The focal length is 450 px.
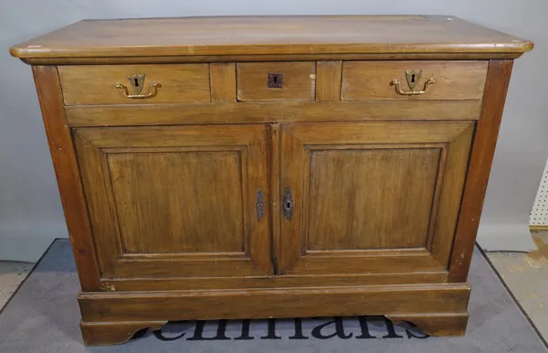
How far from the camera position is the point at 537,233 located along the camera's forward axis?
2.20m

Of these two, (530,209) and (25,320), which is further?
(530,209)

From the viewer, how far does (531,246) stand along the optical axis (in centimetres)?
208

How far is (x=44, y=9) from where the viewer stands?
1715mm

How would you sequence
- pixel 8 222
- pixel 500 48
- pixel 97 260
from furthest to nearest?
pixel 8 222, pixel 97 260, pixel 500 48

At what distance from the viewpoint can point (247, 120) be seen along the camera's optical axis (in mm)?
1281

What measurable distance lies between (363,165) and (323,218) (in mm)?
215

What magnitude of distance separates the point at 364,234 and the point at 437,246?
0.24 metres

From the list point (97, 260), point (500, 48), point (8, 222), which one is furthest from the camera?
point (8, 222)

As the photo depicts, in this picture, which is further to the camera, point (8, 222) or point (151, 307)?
point (8, 222)

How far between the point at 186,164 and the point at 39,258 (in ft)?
3.71

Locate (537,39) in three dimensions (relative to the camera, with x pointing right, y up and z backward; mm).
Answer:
(1032, 535, -1780)

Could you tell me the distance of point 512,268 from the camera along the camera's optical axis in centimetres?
199

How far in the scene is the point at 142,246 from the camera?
4.80ft

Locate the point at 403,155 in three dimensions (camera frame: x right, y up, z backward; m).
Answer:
(0.38, 0.06, -1.35)

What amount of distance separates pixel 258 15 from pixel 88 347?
135cm

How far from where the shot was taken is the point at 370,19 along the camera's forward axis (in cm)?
158

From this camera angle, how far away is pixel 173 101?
1.25m

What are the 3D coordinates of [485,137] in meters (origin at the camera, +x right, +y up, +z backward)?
(0.61, 0.11, -1.32)

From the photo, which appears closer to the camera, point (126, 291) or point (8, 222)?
point (126, 291)

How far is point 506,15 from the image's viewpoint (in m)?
1.75

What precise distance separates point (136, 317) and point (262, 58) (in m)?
0.97

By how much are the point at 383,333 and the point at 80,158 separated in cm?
117
